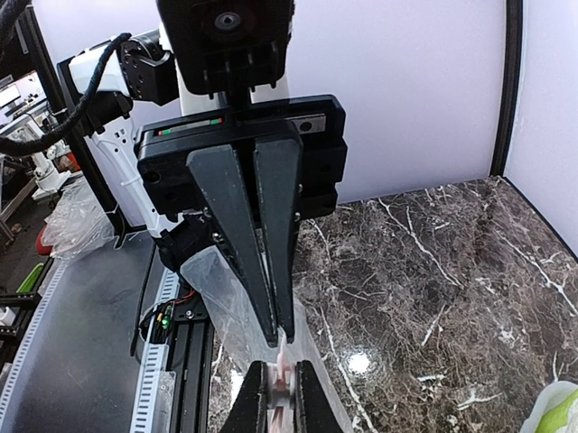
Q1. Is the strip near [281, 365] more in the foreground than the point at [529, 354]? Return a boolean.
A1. True

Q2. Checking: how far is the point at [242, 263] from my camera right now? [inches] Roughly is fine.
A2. That's 4 inches.

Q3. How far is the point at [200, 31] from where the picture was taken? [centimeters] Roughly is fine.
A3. Approximately 8 centimeters.

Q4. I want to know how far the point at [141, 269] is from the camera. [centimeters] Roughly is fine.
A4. Estimated at 63 centimeters.

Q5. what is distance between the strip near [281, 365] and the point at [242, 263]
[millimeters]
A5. They're about 38 millimeters apart.

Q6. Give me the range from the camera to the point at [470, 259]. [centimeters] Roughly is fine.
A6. I'd estimate 49 centimeters.

